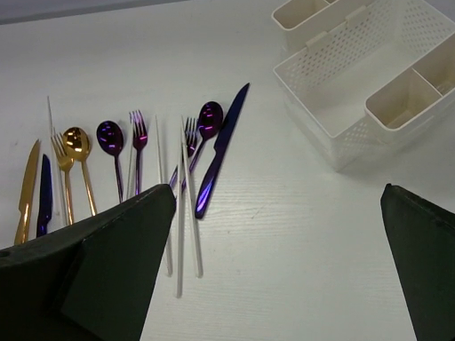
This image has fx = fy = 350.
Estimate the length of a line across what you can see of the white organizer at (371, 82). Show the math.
Physical span: about 21.6 cm
Edge pixels: (305, 134), (447, 18)
Span in the image = sqrt((447 - 305)^2 + (134 - 18)^2) = 183 px
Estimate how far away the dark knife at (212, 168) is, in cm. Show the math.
Physical span: about 20.2 cm
Edge pixels: (196, 217), (241, 88)
Span in the image = sqrt((241 - 196)^2 + (217 - 88)^2) = 137 px
Depth = focal length * physical span / span in the image = 350 * 20.2 / 137 = 51.6 cm
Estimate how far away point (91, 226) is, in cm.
9.5
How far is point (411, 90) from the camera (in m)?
0.355
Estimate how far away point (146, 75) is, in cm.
58.9
